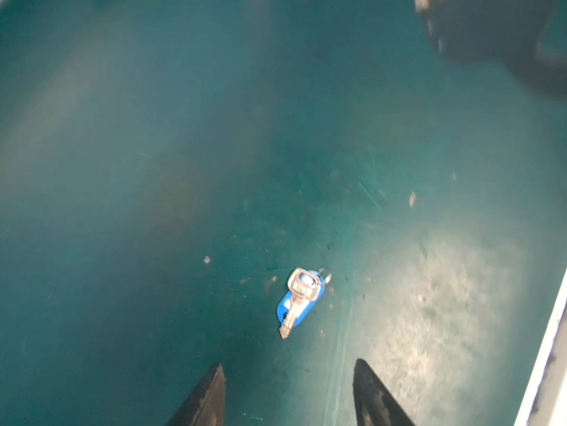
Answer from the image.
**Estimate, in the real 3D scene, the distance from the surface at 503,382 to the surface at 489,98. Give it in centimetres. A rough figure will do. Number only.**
23

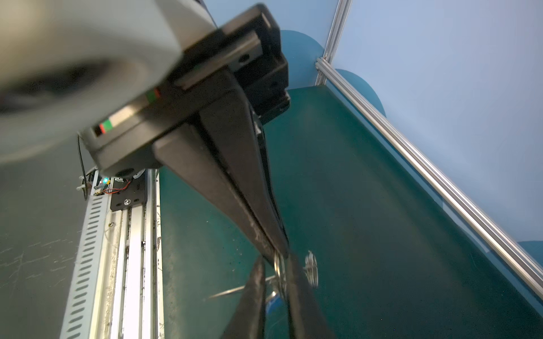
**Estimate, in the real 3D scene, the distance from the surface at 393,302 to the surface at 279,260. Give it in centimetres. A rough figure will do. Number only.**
44

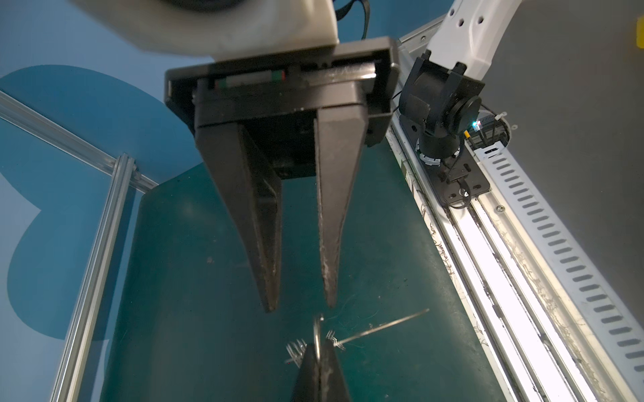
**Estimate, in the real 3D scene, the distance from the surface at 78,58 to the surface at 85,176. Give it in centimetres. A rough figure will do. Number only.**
25

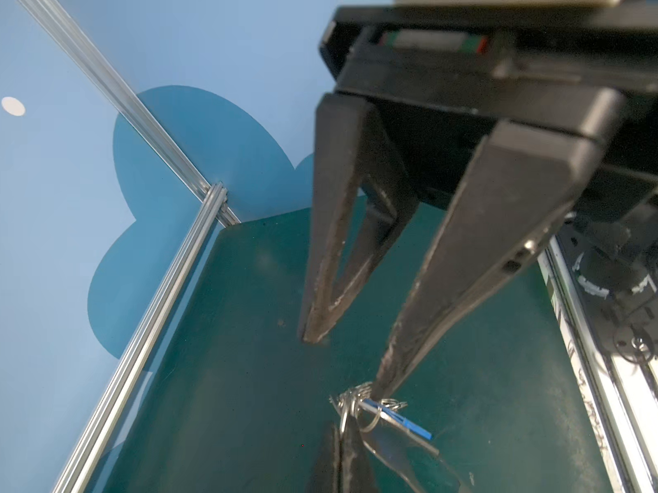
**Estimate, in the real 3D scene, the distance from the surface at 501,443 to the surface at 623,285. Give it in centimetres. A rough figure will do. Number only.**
22

